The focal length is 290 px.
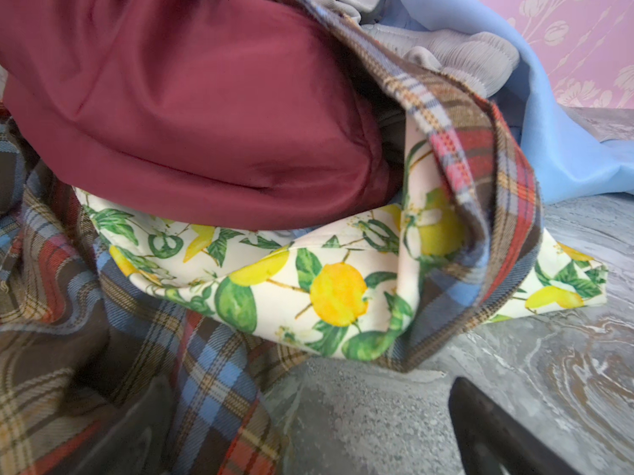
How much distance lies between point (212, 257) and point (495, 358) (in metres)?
0.163

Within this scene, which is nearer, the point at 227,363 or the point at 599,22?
the point at 227,363

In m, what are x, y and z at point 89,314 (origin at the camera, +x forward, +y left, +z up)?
(0.136, 0.110, -0.035)

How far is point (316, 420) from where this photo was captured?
14.6 cm

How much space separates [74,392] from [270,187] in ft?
0.343

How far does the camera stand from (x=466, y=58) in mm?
200

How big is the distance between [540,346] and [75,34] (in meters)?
0.281

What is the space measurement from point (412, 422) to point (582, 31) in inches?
17.08

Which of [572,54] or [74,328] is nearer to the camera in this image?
[74,328]

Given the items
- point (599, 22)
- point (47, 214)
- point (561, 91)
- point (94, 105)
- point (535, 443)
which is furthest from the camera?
point (561, 91)

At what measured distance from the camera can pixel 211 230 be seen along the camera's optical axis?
15.9 cm

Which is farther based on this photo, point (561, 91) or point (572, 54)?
point (561, 91)

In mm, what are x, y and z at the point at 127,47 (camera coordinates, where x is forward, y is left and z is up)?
(114, 78, 73)

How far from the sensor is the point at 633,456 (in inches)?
5.41

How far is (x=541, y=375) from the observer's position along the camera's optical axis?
0.521 feet

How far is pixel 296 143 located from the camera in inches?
4.69

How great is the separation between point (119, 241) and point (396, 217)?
135 mm

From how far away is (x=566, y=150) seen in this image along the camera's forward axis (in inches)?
7.57

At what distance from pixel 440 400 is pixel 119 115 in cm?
19.6

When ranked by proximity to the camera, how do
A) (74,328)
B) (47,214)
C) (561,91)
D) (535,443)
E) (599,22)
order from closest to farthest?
(535,443), (74,328), (47,214), (599,22), (561,91)

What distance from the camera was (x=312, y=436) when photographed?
0.465 feet

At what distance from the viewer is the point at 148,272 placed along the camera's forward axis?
130 millimetres

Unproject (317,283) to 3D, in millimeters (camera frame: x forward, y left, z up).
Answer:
(109, 0, -16)
